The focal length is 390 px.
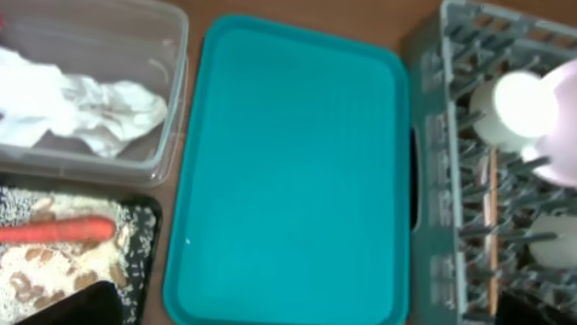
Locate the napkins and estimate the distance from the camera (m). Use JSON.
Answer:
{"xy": [56, 104], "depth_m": 0.446}

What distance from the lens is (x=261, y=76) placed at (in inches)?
21.80

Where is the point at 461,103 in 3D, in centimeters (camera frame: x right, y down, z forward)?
(26.4, -9.0, 58.4)

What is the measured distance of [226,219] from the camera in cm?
49.0

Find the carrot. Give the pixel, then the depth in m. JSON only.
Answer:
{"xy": [44, 232], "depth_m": 0.431}

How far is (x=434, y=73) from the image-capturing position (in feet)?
1.75

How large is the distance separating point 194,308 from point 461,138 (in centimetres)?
44.4

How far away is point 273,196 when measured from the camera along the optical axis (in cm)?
51.2

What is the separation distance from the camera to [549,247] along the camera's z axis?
20.09 inches

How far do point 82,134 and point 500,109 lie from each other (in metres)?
0.53

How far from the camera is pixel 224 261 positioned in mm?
476

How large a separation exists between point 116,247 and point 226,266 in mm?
125

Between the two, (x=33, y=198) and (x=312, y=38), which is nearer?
(x=33, y=198)

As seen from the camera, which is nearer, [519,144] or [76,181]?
[76,181]

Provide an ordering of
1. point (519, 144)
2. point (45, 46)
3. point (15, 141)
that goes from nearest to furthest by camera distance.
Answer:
point (15, 141) < point (45, 46) < point (519, 144)

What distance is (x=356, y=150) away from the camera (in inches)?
21.93

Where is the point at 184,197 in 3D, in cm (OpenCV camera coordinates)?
(-12.4, 4.2, 48.0)

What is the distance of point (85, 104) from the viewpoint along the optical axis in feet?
1.43

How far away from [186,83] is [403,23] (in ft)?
1.21

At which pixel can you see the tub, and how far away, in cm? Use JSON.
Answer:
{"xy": [104, 18], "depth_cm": 46.9}

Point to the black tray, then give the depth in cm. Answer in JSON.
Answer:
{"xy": [149, 262], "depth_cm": 45.4}
